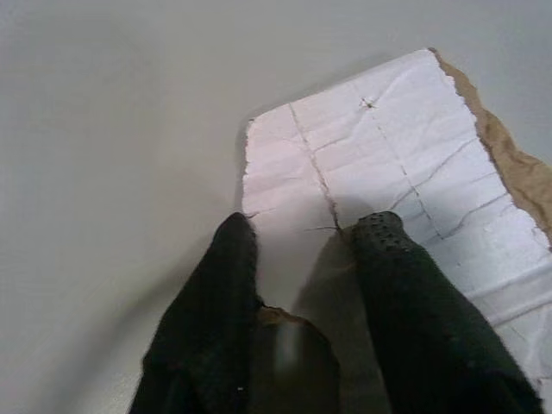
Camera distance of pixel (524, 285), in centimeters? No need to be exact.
9 cm.
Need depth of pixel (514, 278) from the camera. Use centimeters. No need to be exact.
9 cm.
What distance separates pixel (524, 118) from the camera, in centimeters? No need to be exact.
12 cm.
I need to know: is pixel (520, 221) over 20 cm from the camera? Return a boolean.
False
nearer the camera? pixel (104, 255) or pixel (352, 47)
Pixel (104, 255).
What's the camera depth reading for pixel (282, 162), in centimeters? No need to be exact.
11 cm.
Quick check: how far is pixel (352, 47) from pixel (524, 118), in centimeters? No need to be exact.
7 cm.
